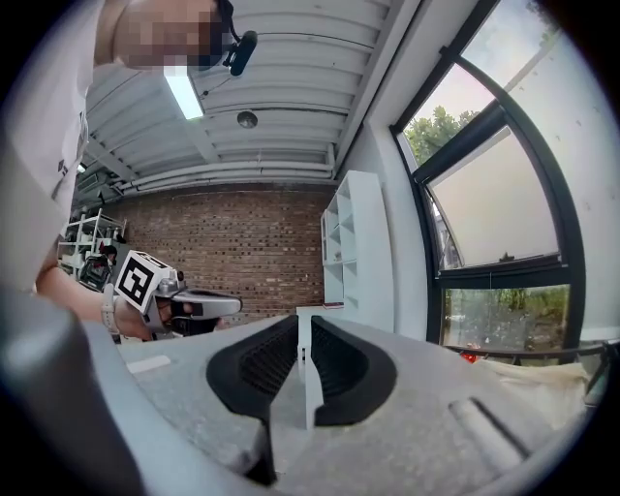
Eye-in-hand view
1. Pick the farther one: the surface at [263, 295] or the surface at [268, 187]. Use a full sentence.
Of the surface at [263, 295] and the surface at [268, 187], the more distant from the viewpoint is the surface at [268, 187].
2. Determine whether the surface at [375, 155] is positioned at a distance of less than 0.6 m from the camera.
No
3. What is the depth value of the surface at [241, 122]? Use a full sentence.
From where the picture was taken, the surface at [241, 122] is about 1.01 m away.
